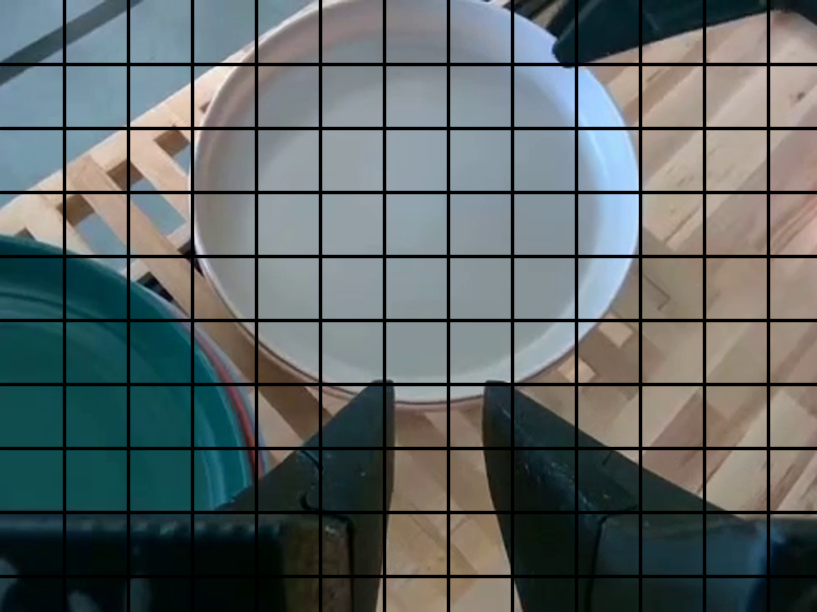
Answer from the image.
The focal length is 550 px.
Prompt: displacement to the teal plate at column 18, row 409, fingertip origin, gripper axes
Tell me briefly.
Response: Move 13.7 cm left, 3.8 cm down and 6.4 cm forward.

